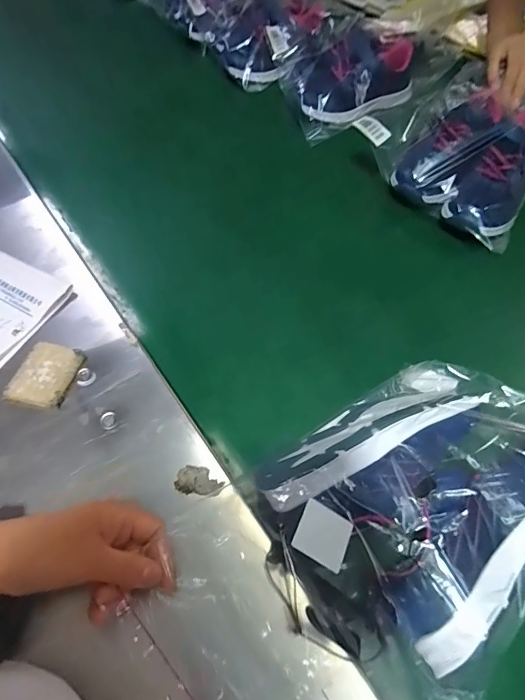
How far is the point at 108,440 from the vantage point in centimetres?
38.7

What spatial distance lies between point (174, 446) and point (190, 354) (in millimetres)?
451

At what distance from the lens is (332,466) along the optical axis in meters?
0.308

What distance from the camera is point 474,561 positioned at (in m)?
0.293

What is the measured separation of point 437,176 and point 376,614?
0.505 meters

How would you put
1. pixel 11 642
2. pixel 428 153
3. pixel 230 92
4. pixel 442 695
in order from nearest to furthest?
pixel 442 695 < pixel 11 642 < pixel 428 153 < pixel 230 92

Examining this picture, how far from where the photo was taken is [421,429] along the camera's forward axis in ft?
1.105

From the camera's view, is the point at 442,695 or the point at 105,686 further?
the point at 105,686

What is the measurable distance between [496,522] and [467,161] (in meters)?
0.446

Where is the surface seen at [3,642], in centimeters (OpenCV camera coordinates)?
(-18.8, 21.3, 30.1)

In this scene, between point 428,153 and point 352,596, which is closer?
point 352,596

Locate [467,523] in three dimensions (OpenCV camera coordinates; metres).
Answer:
(0.150, 0.127, 0.303)

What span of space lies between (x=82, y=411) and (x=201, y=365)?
441 mm

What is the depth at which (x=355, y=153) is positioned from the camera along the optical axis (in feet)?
2.057

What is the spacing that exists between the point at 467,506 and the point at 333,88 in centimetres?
62.3

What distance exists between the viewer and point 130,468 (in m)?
0.373

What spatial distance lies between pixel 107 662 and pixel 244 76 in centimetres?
82.0

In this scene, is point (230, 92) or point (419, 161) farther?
point (230, 92)

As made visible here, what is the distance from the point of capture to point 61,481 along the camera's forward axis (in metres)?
0.366

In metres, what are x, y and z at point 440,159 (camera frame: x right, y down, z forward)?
(0.233, -0.250, 0.542)

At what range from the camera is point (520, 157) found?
52.2 centimetres

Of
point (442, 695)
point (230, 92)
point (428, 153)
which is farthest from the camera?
point (230, 92)

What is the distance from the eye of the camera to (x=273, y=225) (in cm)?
71.1
